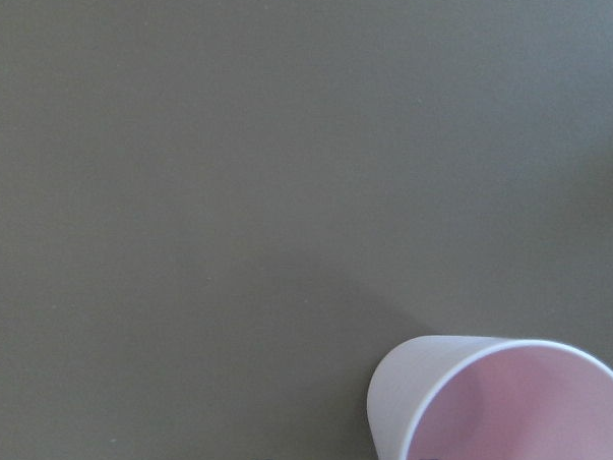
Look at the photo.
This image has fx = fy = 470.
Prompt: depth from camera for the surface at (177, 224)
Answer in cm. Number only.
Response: 20.6

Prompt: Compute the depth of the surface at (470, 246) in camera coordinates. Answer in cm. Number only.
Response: 21.9

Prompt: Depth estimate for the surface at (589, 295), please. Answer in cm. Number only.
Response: 22.3

